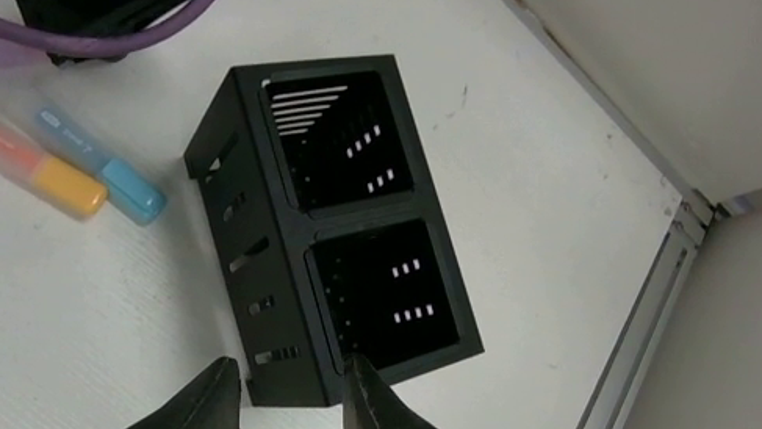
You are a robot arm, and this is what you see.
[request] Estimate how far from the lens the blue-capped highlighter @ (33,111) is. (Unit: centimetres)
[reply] Close to 41.0cm.
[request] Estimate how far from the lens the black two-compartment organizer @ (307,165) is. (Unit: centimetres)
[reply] Close to 46.1cm.
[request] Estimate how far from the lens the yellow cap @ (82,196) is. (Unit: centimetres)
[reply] Close to 39.7cm.
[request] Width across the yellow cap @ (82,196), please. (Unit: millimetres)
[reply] Around 25mm, I'd say.
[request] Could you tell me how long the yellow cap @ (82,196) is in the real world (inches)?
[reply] 1.7in end to end.
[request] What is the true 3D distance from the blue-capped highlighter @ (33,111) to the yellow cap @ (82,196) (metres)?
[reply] Approximately 0.071m.
